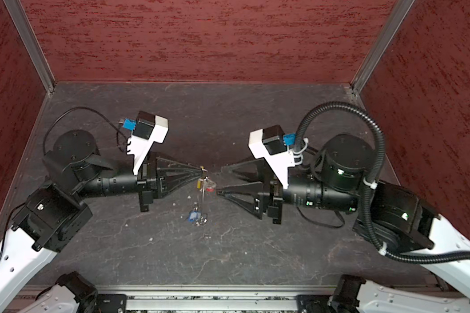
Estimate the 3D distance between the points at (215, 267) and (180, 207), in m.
0.185
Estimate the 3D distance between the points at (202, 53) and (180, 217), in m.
0.573
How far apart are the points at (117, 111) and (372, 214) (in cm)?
89.6
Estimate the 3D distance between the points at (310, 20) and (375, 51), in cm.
27.9
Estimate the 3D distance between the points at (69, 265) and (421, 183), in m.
1.010
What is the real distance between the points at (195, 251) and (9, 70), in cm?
77.7
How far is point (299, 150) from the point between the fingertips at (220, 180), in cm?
14.6
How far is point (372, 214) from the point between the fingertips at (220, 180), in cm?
22.3
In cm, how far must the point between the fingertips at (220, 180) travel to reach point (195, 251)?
40.6
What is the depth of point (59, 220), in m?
0.449
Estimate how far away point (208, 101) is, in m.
1.195
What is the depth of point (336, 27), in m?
1.073
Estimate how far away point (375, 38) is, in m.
1.107
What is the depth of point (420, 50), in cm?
95.2
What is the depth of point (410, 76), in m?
0.989
